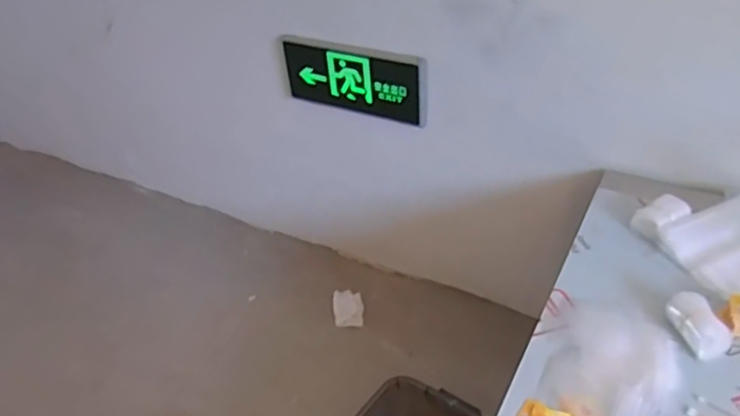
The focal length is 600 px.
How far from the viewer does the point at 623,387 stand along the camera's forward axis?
0.749 metres

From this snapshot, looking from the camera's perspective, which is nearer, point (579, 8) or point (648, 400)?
point (648, 400)

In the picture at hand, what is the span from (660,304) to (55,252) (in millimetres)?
1544

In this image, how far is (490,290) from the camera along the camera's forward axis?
1.508 m

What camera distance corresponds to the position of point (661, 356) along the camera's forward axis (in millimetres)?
779

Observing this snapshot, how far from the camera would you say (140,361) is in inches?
56.25

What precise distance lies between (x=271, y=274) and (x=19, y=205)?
869mm

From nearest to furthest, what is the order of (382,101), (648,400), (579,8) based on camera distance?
(648,400)
(579,8)
(382,101)

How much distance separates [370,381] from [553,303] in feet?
1.972

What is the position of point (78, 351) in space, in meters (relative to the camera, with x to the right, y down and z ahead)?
(-0.708, 0.348, 1.459)

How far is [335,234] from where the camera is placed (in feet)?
5.620

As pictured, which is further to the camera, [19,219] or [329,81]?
[19,219]

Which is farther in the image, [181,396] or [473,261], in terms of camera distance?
[473,261]

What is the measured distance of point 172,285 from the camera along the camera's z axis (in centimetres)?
161.5

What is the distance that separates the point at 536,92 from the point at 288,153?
1.409 metres

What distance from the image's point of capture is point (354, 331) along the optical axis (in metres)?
1.452

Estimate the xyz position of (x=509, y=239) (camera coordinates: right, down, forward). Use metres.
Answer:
(0.340, 0.077, 1.468)

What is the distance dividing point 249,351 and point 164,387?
20.2cm

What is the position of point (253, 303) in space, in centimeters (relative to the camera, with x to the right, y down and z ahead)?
(-30.2, 24.6, 155.4)

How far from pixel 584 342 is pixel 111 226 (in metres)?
1.438

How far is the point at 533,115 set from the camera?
4.165 ft

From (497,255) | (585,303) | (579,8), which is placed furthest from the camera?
(497,255)

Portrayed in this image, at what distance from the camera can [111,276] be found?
1.631 meters
